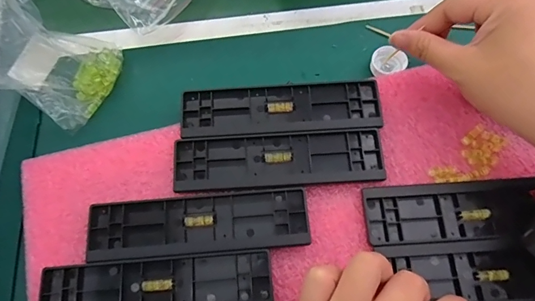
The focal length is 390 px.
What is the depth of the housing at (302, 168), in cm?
30.3
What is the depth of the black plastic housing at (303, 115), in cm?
31.8
